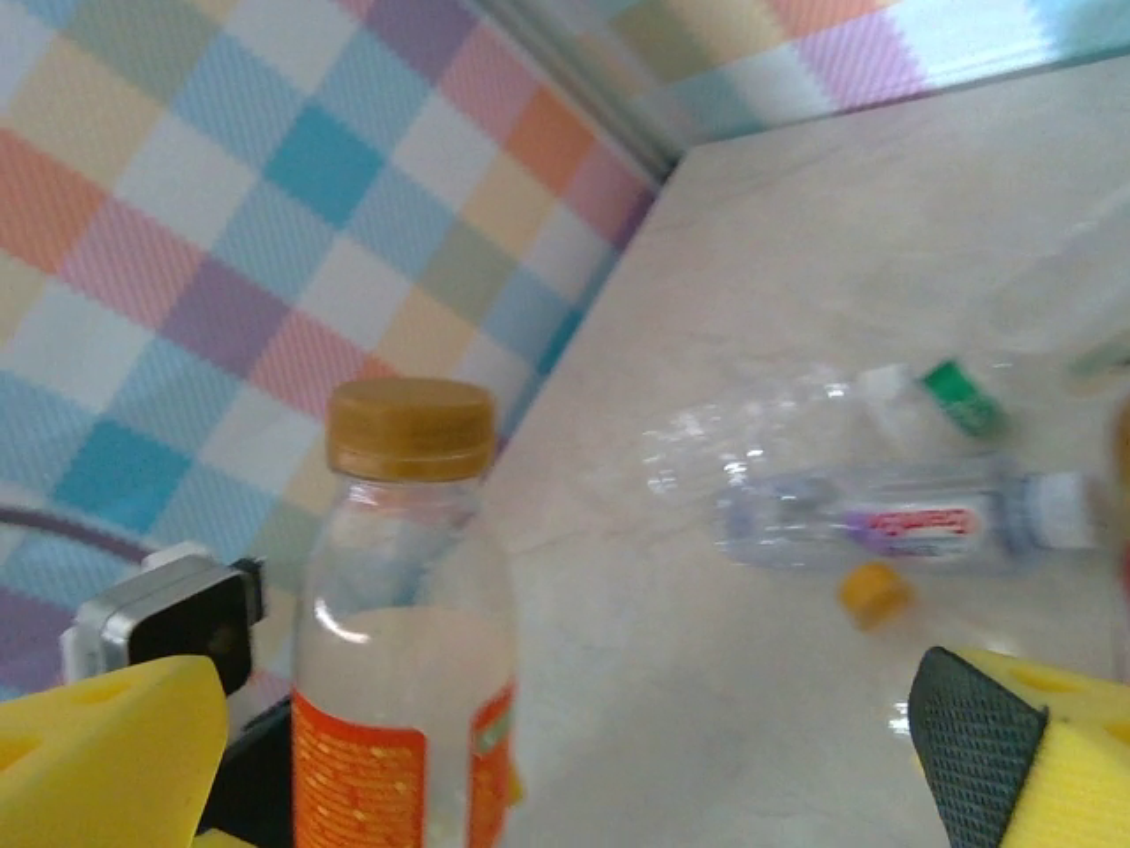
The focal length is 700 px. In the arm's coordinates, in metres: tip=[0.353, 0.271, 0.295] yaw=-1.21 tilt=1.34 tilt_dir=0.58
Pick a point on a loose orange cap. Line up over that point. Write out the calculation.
Loose orange cap: pixel (866, 596)
Spot straight below the gripper: below the picture
Offset right in the picture ≈ -0.033 m
Offset up in the picture ≈ 0.131 m
Picture right, in the arm's axes = (cos(yaw), sin(yaw)) = (cos(-1.21), sin(-1.21)) = (0.353, -0.936)
Picture up, in the arm's axes = (-sin(yaw), cos(yaw)) = (0.936, 0.353)
Move = offset right × picture right + offset up × picture up = -0.033 × (0.353, -0.936) + 0.131 × (0.936, 0.353) = (0.111, 0.077) m
New position = tip + move = (0.353, 0.271) + (0.111, 0.077) = (0.464, 0.348) m
Length of the move = √(0.111² + 0.077²) = 0.135 m
Lined up before the move (within 0.02 m)? 0.135 ≥ 0.02, so no
